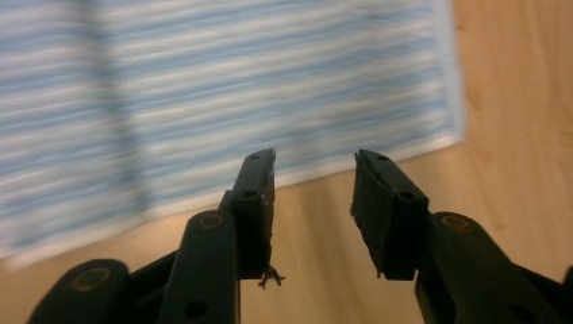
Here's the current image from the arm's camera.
<question>What's the as-the-crow-flies distance from the surface at column 547, row 49 to the surface at column 288, row 226?</question>
<answer>20.1 cm</answer>
<question>What is the Euclidean distance between the surface at column 406, row 274 and the surface at column 264, row 35?</question>
<answer>14.2 cm</answer>
<question>How much further from the lens than the surface at column 406, row 274 is the surface at column 264, row 35?</question>
<answer>8.9 cm</answer>
<question>If you measured straight from the surface at column 556, row 124 to the surface at column 377, row 26 with a ruler, what would you get?</question>
<answer>14.0 cm</answer>
<question>Farther one, the surface at column 556, row 124 or the surface at column 50, row 215?</question>
<answer>the surface at column 556, row 124</answer>
<question>Checking: how far is the surface at column 547, row 49 from my camera right now?</question>
<answer>18.8 cm</answer>
